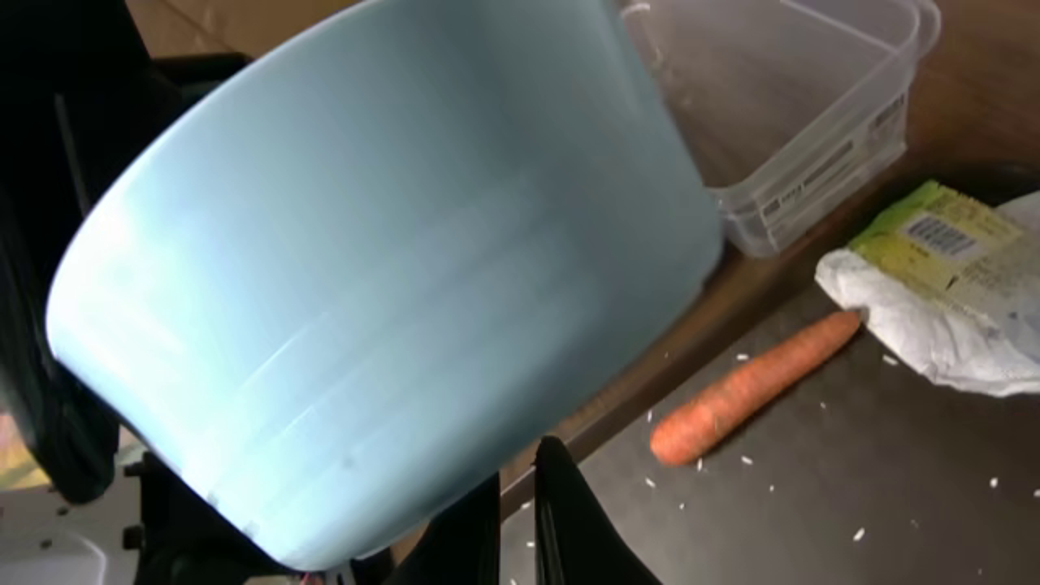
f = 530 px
**Question:** Compute the real length of the carrot at pixel (694, 428). I need it in cm. Format: JSON
**Answer:** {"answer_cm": 13.4}

**Question:** From where this photo was taken, how far away is the carrot at pixel (694, 428)? I need it in cm. Format: JSON
**Answer:** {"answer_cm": 29.4}

